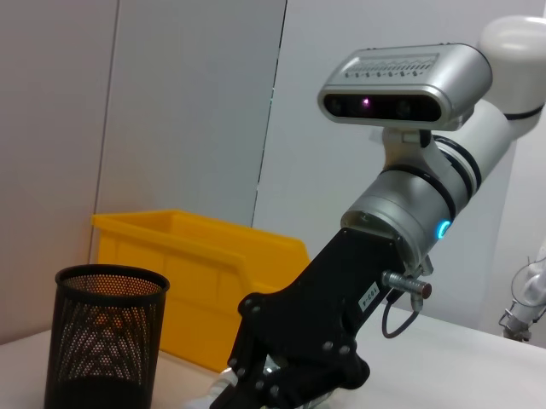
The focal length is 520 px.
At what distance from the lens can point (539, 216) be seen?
7.254 ft

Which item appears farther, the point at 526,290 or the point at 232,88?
the point at 526,290

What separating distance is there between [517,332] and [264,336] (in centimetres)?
184.3

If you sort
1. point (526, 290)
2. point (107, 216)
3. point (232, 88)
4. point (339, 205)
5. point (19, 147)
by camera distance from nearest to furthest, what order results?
point (19, 147) → point (107, 216) → point (232, 88) → point (339, 205) → point (526, 290)

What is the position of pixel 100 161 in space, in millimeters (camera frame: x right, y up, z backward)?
(-178, 48, -556)

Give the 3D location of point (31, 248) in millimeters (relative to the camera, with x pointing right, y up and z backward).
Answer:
(-224, -40, -499)

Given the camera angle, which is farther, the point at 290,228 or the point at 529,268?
the point at 529,268

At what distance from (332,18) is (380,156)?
24.1cm

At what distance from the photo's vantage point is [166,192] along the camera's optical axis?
2.218 feet

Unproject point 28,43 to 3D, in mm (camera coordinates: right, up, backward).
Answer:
(-206, 141, -452)

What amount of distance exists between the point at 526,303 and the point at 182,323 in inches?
63.80

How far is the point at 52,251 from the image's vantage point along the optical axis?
0.52 metres

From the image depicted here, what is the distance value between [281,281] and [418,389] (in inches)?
7.05

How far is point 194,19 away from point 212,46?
0.06 m

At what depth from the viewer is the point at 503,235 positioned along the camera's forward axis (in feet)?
7.40

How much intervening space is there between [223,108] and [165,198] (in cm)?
17.5

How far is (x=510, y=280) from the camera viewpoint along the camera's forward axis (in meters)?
2.26

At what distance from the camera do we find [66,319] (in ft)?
1.18

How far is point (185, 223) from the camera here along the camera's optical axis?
64.2 cm

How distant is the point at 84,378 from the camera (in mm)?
362

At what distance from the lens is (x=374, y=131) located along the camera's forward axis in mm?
841

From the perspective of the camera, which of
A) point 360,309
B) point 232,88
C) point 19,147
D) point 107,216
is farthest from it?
point 232,88
